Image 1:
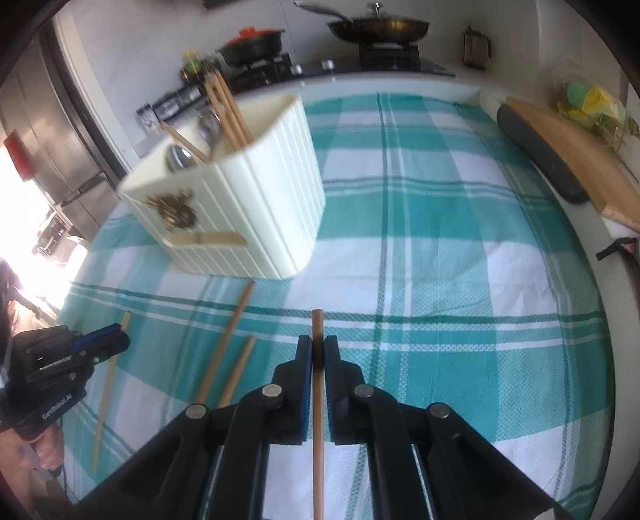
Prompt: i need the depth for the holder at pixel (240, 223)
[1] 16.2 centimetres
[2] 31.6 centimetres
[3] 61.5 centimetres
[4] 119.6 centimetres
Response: 1

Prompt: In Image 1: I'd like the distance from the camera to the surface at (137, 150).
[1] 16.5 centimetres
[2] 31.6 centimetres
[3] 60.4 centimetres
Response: 3

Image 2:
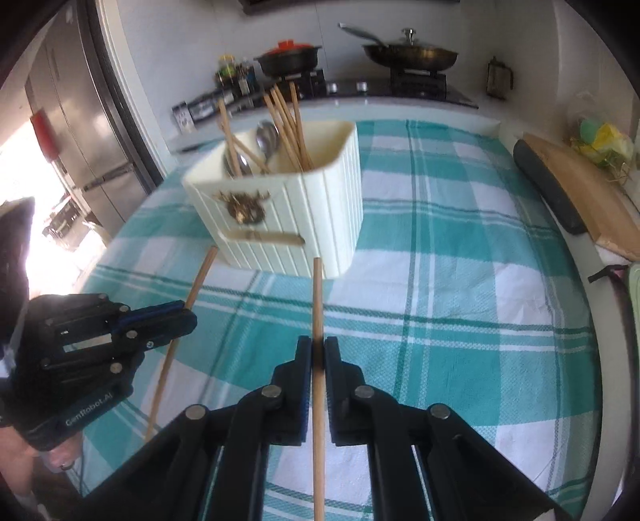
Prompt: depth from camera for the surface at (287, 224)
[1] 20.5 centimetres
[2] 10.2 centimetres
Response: 1

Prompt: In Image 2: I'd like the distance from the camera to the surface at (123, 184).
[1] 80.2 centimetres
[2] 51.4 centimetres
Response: 1

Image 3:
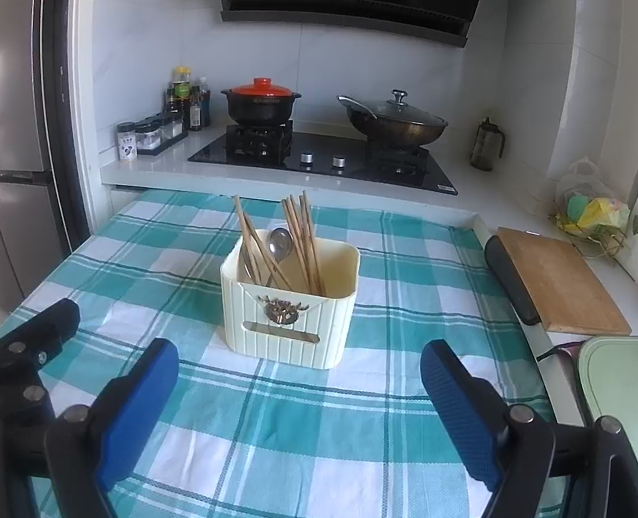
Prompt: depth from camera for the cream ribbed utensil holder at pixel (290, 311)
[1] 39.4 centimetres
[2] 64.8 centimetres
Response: 1

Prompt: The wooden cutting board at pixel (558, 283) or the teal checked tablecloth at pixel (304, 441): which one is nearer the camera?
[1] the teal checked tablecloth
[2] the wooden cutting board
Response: 1

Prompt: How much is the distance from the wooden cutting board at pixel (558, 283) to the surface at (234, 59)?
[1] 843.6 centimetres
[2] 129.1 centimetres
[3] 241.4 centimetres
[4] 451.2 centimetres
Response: 2

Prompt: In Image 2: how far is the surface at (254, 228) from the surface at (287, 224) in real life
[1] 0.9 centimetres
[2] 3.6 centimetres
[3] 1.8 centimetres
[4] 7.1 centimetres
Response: 2

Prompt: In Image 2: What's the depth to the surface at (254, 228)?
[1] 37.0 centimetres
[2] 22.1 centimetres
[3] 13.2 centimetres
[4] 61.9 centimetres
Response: 2

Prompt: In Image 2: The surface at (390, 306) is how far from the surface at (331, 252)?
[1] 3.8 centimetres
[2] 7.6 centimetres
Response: 2

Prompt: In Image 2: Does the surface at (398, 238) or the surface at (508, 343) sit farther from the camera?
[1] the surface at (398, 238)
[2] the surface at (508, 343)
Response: 1

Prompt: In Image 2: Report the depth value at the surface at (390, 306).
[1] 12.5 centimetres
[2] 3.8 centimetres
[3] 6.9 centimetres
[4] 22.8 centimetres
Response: 4

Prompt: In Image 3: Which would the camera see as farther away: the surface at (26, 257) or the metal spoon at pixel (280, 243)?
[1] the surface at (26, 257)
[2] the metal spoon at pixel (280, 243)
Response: 1

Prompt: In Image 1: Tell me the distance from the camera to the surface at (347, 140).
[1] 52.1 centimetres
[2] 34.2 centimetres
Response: 2

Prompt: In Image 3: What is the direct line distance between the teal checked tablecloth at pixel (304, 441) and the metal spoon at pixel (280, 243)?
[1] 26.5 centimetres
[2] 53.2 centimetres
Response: 1

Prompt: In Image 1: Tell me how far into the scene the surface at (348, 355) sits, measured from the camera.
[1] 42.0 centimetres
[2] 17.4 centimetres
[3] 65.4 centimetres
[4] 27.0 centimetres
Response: 2

